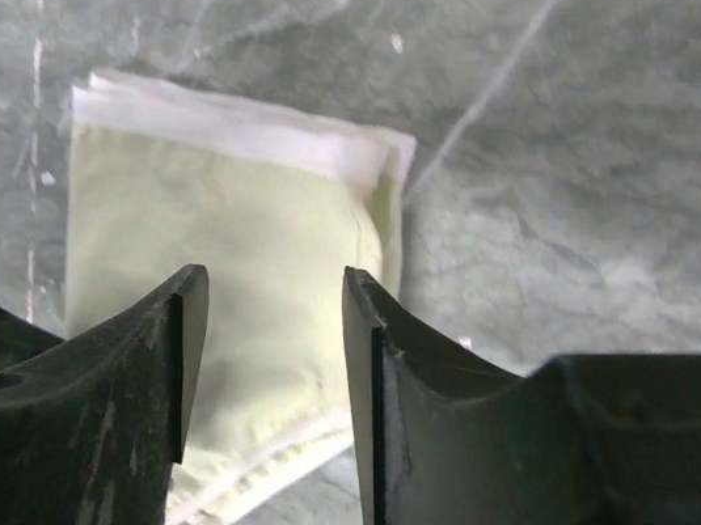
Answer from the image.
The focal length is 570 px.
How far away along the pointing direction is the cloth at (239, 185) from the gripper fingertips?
Roughly 7.3 centimeters ahead of the tips.
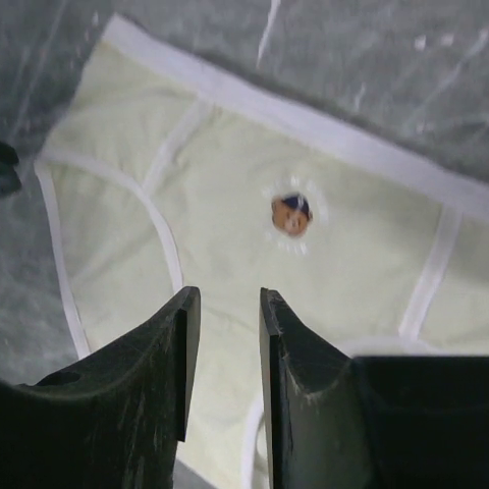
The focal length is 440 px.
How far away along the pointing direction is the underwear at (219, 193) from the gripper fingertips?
Roughly 9.4 centimeters ahead of the tips.
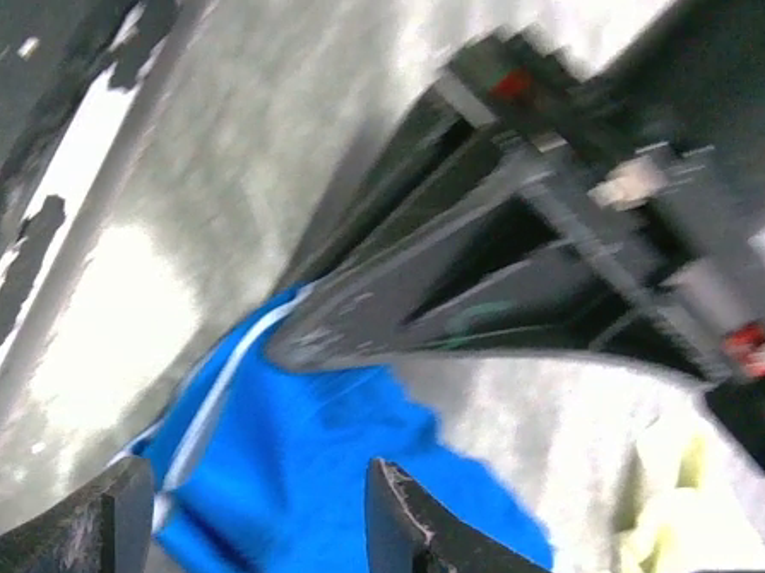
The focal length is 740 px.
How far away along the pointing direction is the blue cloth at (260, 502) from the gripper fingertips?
Roughly 2.0 centimeters ahead of the tips.
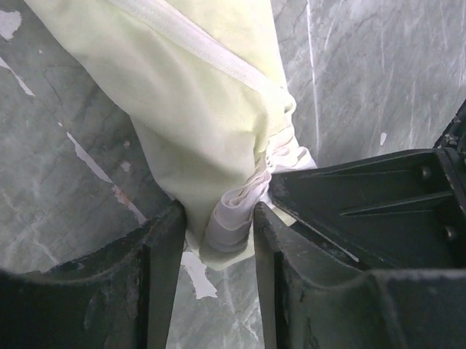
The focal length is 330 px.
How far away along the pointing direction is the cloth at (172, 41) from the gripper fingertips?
Roughly 3.0 centimeters ahead of the tips.
